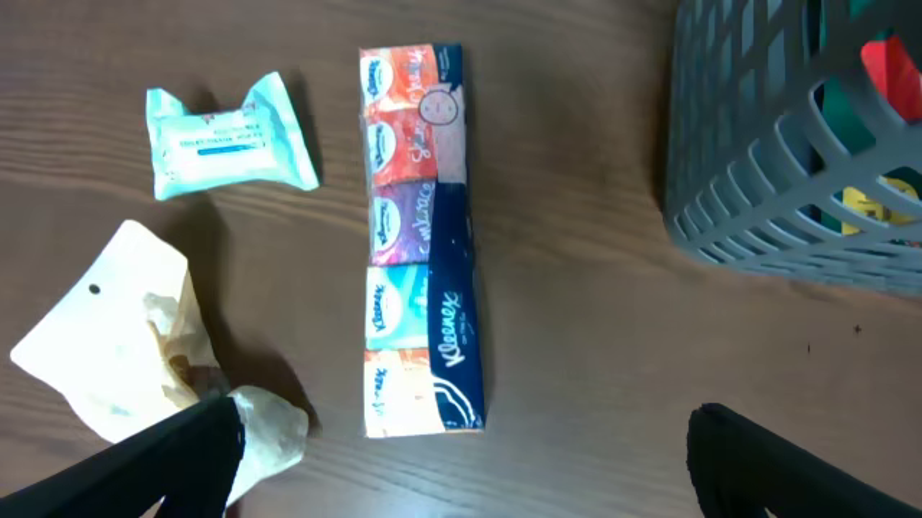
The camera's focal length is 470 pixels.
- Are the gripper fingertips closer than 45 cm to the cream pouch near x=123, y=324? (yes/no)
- yes
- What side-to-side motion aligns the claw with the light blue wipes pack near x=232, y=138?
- left: 16.4 cm
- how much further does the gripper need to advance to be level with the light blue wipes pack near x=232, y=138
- 26.5 cm
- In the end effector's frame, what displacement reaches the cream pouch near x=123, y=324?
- left: 24.4 cm, down: 11.6 cm, forward: 20.6 cm
